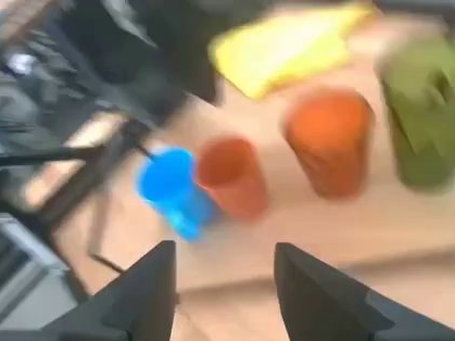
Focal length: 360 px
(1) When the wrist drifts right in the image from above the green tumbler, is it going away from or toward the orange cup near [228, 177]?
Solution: Away from
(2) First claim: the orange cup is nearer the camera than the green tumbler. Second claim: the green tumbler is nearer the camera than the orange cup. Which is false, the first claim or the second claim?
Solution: The first claim
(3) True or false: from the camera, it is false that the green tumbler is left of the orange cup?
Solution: True
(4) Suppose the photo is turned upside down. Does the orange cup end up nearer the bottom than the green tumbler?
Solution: No
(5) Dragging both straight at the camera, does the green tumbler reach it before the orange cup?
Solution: Yes
